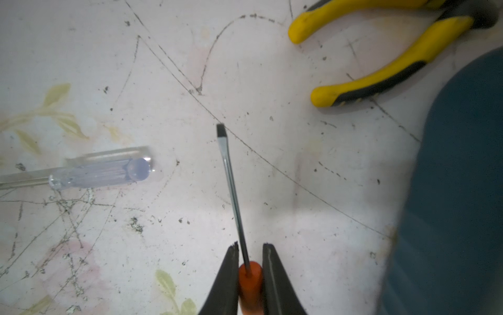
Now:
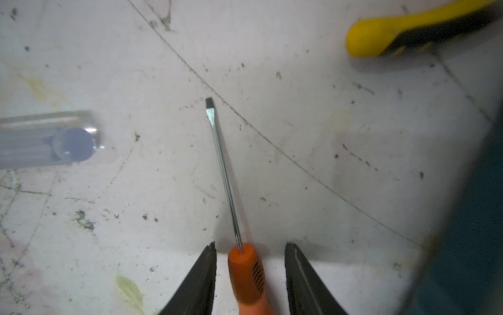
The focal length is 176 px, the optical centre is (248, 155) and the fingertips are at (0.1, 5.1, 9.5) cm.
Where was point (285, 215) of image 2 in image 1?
[283, 215]
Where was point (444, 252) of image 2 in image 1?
[403, 239]
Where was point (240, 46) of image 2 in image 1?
[246, 102]
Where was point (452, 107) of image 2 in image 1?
[390, 133]
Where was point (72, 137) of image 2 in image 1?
[135, 164]
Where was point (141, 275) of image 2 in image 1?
[175, 268]
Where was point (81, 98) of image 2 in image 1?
[142, 138]
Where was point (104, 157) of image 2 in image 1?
[154, 177]
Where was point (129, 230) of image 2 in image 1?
[168, 232]
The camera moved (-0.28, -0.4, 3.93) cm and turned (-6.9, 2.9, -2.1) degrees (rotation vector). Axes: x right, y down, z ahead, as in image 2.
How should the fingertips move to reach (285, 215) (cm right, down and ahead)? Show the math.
In image 1: (283, 215)
Lens distortion: small
Corrected for the turn = (283, 215) rotated by (6.9, -2.9, 2.1) degrees = (271, 193)
Parallax in y = 193 - 215 = -22 px
Pixels from centre = 193 - 155 = 38 px
Depth = (focal length * move down - pixels from centre * move ahead) / parallax = (176 * (-0.4) - 38 * 3.93) / (-22) = (-70.4 - 149.34) / (-22) = -219.74 / (-22) = 10.0 cm
Right of the camera ≈ 2.1 cm
Down from the camera ≈ 3.1 cm
From the fingertips = (right, down, depth) - fingertips = (2.1, 3.1, 10.0) - (0.1, 5.1, 9.5) = (2.0, -2.0, 0.5) cm
Between the fingers? maybe
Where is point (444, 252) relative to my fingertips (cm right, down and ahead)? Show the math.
In image 1: (403, 239)
Lens distortion: small
Corrected for the turn = (403, 239) rotated by (6.9, -2.9, 2.1) degrees = (379, 216)
Parallax in x = 379 - 444 = -65 px
Pixels from centre = 379 - 248 = 131 px
Depth = (focal length * move right - pixels from centre * move ahead) / parallax = (176 * (-0.28) - 131 * 3.93) / (-65) = (-49.28 - 514.83) / (-65) = -564.11 / (-65) = 8.7 cm
Right of the camera ≈ 9.7 cm
Down from the camera ≈ 4.5 cm
From the fingertips = (right, down, depth) - fingertips = (9.7, 4.5, 8.7) - (0.1, 5.1, 9.5) = (9.6, -0.6, -0.8) cm
Between the fingers? no
